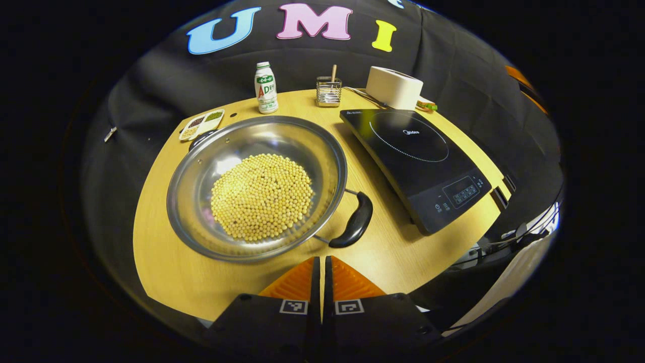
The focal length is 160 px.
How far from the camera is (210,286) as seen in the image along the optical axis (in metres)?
0.146

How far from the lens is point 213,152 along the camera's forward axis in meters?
0.250

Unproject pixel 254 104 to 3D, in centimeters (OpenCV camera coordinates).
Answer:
(-27.2, -36.4, 53.1)

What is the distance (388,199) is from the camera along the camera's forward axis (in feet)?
0.866

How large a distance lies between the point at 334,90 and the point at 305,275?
21.32 inches

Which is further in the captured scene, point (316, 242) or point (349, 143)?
point (349, 143)

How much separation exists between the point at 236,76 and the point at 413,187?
81.6 centimetres

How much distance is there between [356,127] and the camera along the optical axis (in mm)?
322

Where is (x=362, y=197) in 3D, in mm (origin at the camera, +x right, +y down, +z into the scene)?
(43, 16, 167)

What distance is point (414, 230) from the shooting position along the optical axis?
22.3cm

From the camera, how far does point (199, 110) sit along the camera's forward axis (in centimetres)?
51.4

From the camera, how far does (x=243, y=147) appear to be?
0.287m

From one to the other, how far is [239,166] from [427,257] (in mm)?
377

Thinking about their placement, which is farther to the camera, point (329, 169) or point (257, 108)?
point (257, 108)

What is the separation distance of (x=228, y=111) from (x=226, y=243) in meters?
0.580

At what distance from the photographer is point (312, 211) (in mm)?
227

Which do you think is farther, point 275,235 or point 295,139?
point 295,139

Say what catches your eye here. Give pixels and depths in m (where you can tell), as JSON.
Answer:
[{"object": "bench", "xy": [167, 261]}, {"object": "induction cooktop", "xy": [413, 161], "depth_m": 0.259}, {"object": "divided dish", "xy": [201, 124], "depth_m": 0.401}, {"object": "bottle", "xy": [266, 87], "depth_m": 0.377}, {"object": "toaster", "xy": [393, 87], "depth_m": 0.424}, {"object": "steel pot", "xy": [257, 186], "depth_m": 0.255}]
